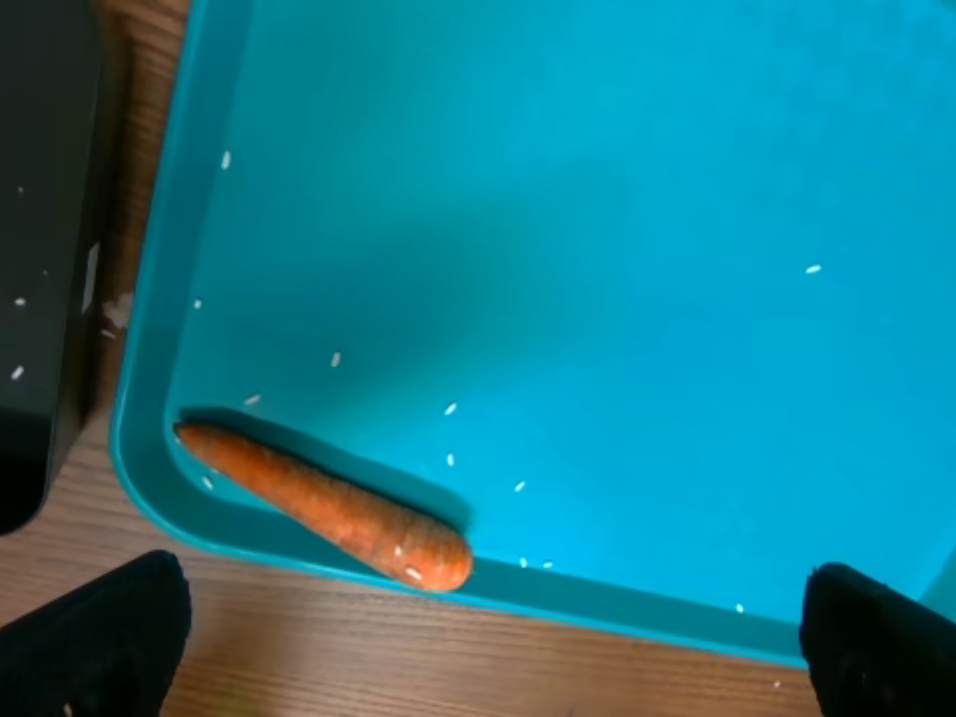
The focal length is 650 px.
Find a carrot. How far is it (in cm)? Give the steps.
Position in the image: (397, 538)
Endpoints: (189, 451), (469, 572)
Apparent span = √((469 - 189)² + (572 - 451)²) = 305 px
Real span ≈ 12.1 cm
Depth = focal length · real span / apparent span = 650 · 12.1 / 305 = 25.8 cm
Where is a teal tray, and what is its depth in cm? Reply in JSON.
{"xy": [719, 236], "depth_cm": 25.4}
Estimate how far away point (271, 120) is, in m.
0.22
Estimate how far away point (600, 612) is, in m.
0.30
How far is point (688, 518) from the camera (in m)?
0.30
